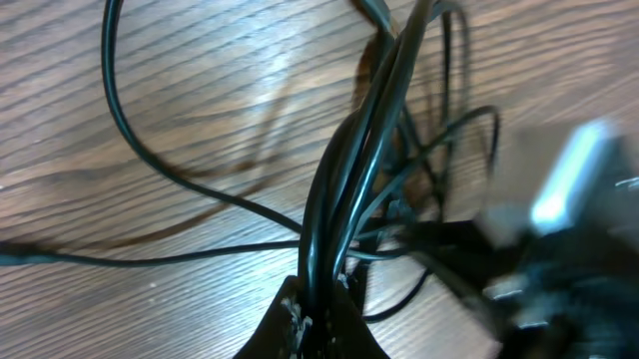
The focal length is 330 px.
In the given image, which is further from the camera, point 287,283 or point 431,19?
point 431,19

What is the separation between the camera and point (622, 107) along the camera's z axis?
265 millimetres

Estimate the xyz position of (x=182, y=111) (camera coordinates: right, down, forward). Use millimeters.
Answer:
(-72, -36, 169)

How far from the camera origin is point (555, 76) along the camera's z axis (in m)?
0.236

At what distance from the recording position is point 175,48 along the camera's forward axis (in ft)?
0.524

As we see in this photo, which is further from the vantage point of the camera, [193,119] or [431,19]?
[431,19]

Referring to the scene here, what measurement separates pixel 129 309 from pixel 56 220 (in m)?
0.065

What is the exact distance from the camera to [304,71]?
0.181 metres

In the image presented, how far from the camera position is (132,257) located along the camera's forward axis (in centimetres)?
18.2

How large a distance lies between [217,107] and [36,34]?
0.081 m

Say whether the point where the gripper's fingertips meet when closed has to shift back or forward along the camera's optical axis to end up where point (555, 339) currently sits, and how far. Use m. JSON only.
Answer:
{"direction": "forward", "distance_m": 0.028}

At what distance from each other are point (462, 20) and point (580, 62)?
0.367ft

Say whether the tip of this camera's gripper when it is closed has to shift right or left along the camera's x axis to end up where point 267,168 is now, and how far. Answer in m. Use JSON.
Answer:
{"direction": "left", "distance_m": 0.030}

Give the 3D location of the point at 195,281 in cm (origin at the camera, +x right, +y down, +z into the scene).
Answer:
(-7.6, 6.2, 19.7)

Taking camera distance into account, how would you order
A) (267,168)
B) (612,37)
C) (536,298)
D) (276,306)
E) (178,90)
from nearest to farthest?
(276,306) → (536,298) → (178,90) → (267,168) → (612,37)

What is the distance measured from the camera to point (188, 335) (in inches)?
8.09

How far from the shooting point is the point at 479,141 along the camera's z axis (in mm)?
232

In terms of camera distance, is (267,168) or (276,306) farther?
(267,168)

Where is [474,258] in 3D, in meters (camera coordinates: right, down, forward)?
(0.075, 0.038, 0.157)

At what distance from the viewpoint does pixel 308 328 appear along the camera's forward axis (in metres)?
0.081

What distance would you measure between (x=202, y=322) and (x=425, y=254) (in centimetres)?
14.5

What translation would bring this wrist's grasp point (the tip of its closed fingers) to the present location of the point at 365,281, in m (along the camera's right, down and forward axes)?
(0.034, 0.040, 0.140)

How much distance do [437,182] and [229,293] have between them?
6.31 inches

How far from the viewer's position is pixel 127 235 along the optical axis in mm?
177

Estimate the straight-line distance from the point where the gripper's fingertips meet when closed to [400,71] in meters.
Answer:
0.070

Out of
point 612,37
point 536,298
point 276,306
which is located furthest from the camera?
point 612,37

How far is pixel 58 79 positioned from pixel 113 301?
123mm
